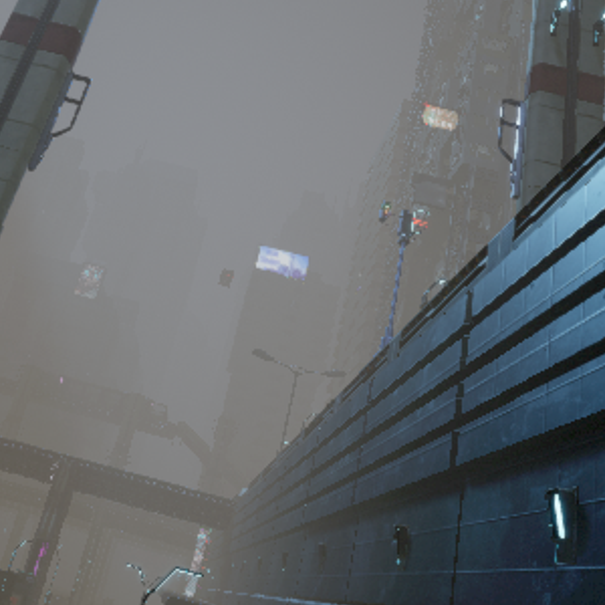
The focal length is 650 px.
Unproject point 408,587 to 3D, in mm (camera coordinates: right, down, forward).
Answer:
(1899, 5422, 12497)

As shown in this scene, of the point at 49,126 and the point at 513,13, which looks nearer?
the point at 49,126

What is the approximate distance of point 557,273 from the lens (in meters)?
10.0

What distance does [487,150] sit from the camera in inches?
2246

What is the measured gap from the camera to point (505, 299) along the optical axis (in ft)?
38.5

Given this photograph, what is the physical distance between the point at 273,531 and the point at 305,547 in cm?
617

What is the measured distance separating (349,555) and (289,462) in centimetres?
1178

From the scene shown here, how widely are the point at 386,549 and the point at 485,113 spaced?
166 feet

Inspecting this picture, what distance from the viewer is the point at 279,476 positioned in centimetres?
3001

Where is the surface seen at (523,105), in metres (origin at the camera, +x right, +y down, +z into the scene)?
(6.29, -5.77, 20.84)

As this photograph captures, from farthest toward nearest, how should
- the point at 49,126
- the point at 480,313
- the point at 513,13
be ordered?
the point at 513,13 → the point at 49,126 → the point at 480,313

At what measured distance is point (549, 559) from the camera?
337 inches

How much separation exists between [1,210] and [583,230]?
514 inches

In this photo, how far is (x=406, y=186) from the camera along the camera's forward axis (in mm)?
75631

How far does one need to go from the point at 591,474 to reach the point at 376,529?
25.9 feet

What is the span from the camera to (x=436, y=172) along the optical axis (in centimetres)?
6291

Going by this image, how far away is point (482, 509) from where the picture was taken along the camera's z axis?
10.6m

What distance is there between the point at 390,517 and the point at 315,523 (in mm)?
6721

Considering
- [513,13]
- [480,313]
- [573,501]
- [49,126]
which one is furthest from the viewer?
[513,13]

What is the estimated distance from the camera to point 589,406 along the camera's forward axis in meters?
8.32

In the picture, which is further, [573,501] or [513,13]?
[513,13]

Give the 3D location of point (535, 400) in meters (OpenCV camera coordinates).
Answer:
(3.12, 1.39, 9.58)
